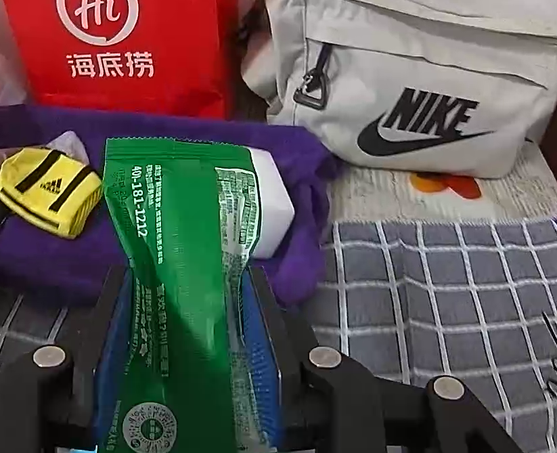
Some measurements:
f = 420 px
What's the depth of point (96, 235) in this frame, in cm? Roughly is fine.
33 centimeters
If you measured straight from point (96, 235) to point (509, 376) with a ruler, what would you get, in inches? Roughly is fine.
14 inches
